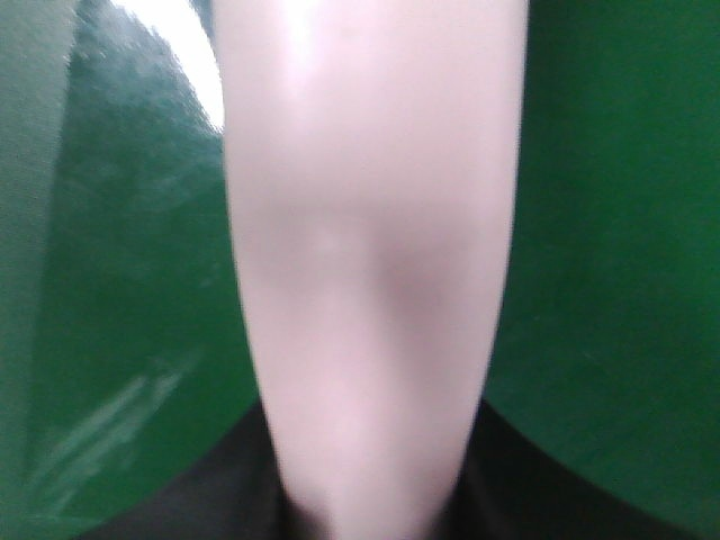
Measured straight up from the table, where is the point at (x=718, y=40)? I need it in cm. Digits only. 0.0
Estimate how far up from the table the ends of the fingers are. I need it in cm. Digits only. 7.4
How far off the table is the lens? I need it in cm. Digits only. 18.4
